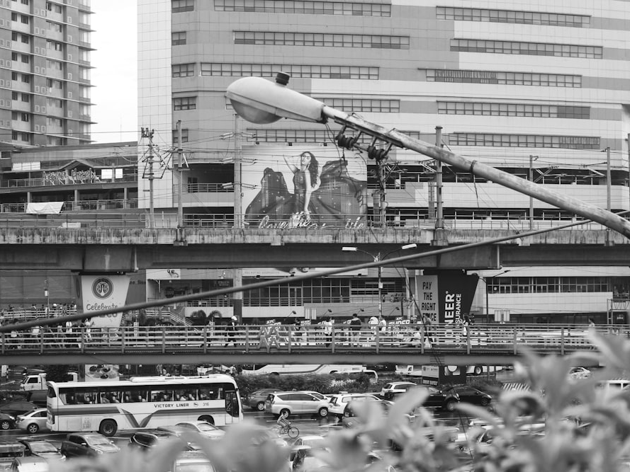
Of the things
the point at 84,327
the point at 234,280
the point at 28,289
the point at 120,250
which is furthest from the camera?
the point at 28,289

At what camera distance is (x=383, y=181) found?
58130 mm

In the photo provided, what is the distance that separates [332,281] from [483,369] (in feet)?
70.2

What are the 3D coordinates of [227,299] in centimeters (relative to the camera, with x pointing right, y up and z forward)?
(-647, -474, 6558)

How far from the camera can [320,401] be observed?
34.2 meters

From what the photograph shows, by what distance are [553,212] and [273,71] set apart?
24446 mm

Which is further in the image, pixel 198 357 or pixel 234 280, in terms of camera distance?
pixel 234 280

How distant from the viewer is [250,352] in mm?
30156

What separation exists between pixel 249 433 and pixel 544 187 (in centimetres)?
670

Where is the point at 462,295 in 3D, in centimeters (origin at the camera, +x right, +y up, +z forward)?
(671, -271, 4030)

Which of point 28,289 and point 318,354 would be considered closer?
point 318,354

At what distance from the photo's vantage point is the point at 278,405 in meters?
34.1

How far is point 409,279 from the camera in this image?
6806 cm

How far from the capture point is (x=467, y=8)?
7034cm

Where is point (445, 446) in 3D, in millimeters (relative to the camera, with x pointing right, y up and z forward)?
(422, -682, 2867)

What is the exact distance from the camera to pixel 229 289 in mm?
6687

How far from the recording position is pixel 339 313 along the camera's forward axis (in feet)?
222

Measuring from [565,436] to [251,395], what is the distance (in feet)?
118

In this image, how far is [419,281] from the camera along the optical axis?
4723 cm

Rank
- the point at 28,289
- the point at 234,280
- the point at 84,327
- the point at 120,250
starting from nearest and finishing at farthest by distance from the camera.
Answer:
the point at 84,327
the point at 120,250
the point at 234,280
the point at 28,289

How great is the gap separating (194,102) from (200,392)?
39.4 meters

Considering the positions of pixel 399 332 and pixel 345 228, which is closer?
pixel 399 332

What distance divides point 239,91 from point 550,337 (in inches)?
940
